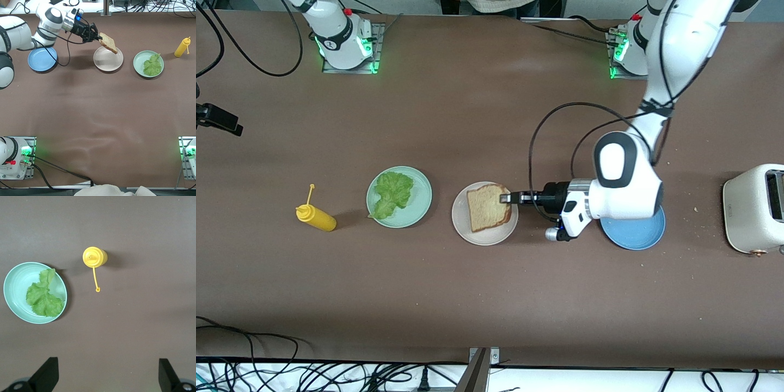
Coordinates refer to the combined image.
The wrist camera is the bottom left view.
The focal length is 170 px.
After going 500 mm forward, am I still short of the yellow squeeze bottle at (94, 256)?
nope

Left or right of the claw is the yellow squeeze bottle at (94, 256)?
left

